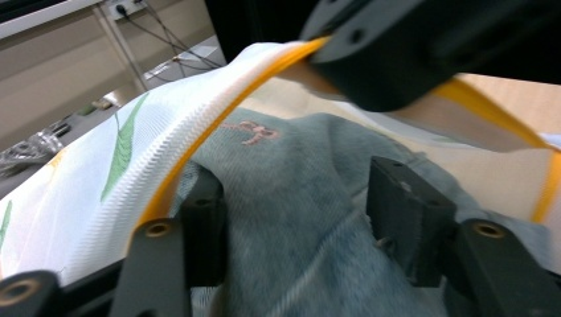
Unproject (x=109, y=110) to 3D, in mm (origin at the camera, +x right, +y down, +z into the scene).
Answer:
(-1247, -353, 2077)

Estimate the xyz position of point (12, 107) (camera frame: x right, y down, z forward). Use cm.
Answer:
(-111.7, -21.3, 118.8)

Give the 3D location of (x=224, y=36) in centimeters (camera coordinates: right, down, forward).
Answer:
(-26.7, -58.1, 135.6)

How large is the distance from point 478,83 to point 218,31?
4.039 feet

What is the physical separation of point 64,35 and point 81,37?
0.204ft

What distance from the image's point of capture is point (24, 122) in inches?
48.64

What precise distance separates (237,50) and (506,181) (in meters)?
1.367

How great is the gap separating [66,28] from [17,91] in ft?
1.092

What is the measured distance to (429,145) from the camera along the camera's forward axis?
0.289 meters

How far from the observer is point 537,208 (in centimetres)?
22.1

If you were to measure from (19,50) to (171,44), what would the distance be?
63.2cm

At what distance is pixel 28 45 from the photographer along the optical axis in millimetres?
1154

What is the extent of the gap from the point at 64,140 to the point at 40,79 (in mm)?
796

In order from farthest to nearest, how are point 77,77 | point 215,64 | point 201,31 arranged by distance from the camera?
point 215,64, point 201,31, point 77,77

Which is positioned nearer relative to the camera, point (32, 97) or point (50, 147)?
point (32, 97)

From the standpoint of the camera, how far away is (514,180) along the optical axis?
243mm

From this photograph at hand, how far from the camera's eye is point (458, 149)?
27.9 centimetres

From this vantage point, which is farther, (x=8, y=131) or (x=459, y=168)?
(x=8, y=131)

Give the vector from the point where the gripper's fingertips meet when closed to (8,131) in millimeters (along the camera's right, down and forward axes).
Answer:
(-1160, -123, 1093)

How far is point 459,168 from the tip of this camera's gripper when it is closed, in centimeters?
21.5

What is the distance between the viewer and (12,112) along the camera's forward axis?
3.921ft

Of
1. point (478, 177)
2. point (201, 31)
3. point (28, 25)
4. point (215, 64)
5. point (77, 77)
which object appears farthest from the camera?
point (215, 64)

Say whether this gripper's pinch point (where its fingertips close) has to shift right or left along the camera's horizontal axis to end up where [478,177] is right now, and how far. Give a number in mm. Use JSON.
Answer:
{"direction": "right", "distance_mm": 165}

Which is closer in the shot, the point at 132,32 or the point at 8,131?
the point at 8,131

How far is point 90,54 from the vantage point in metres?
1.315

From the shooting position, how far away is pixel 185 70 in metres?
2.070
